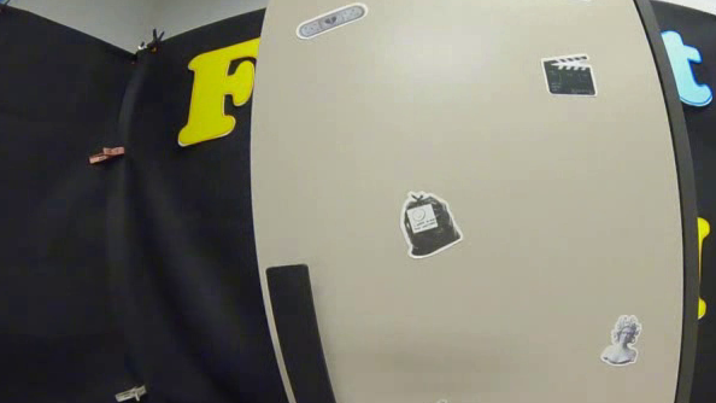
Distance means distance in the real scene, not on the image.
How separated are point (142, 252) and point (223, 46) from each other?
23.07 inches

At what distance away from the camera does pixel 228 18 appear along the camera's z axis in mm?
914

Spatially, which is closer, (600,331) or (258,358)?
(600,331)

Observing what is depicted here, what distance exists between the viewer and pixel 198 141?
0.877 m

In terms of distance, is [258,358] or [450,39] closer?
[450,39]

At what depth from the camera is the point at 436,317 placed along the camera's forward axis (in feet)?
0.852

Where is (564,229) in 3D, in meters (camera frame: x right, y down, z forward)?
(0.143, 0.020, 0.248)

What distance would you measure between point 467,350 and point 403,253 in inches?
3.60

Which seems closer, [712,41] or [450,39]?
[450,39]

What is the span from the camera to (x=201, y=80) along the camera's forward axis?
898mm

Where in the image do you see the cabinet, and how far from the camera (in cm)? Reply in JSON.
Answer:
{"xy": [471, 260], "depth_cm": 25.9}

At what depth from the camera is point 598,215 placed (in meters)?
0.243

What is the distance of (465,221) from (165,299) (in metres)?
0.822

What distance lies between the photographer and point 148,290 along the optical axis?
833 mm

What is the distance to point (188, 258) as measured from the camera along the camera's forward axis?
0.840m

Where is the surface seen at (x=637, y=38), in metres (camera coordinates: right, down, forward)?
(0.217, -0.176, 0.251)

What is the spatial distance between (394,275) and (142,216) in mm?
821

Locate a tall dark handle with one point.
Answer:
(303, 344)

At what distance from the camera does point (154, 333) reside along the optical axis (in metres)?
0.806
